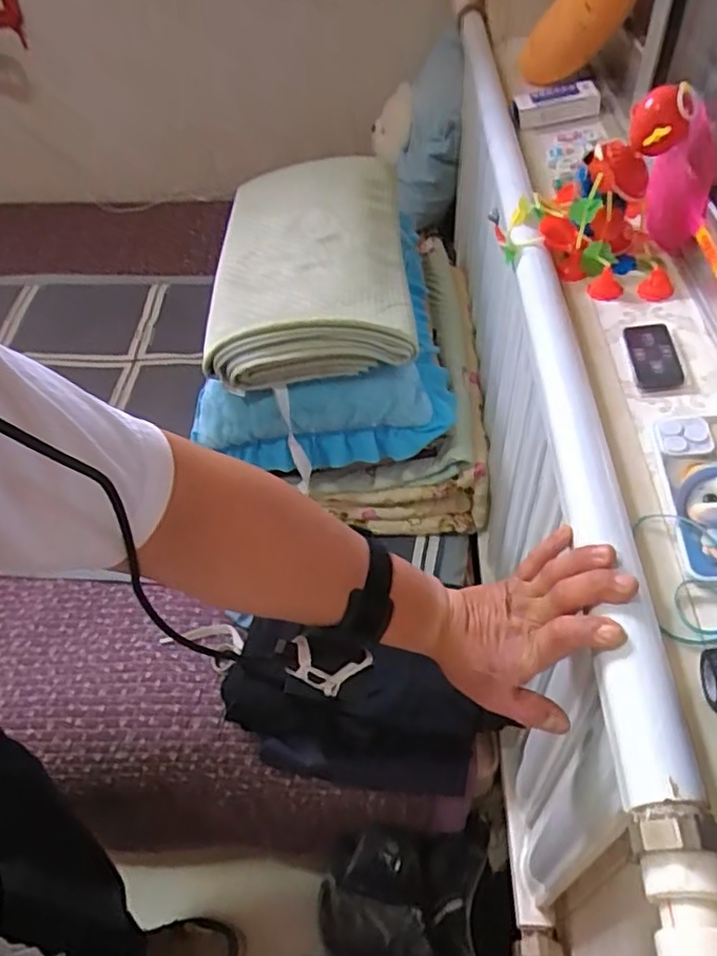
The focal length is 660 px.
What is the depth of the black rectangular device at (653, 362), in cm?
60.9
